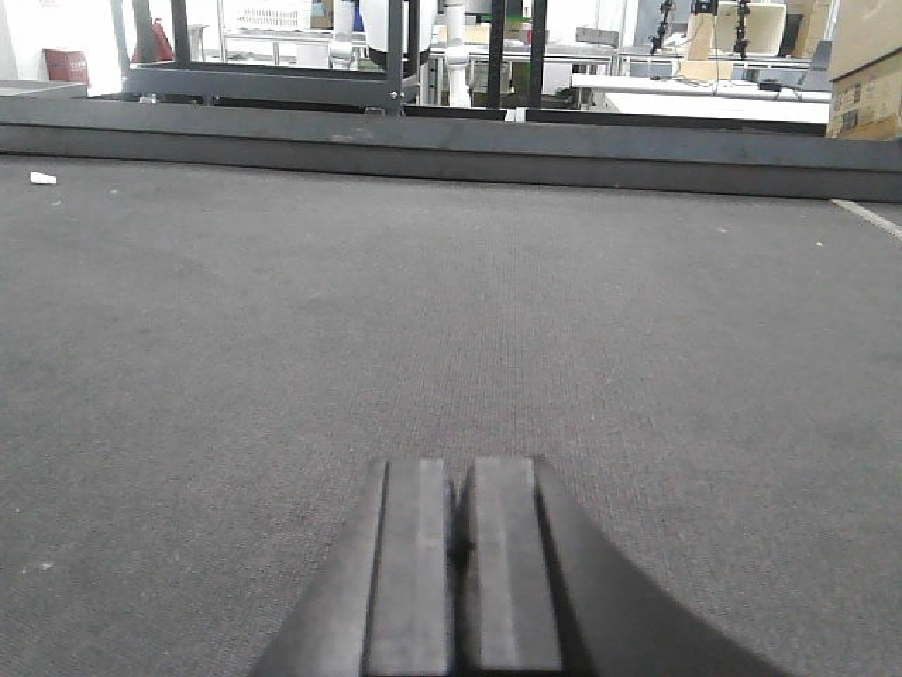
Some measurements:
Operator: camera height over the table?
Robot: It's 22.2 cm up.
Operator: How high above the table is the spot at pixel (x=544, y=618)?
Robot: Its height is 16.0 cm.
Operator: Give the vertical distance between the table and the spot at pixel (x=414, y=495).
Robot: Its height is 15.8 cm.
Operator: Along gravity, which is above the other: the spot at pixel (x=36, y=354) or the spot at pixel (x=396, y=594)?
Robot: It's the spot at pixel (x=396, y=594).
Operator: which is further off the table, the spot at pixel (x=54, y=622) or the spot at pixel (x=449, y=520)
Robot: The spot at pixel (x=449, y=520) is higher.
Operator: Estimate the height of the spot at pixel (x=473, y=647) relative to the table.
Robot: Its height is 15.9 cm.
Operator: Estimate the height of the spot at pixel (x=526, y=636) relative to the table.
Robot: Its height is 16.0 cm.
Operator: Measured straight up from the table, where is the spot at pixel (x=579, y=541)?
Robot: Its height is 15.9 cm.
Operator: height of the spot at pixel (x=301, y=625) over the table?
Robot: Its height is 16.0 cm.
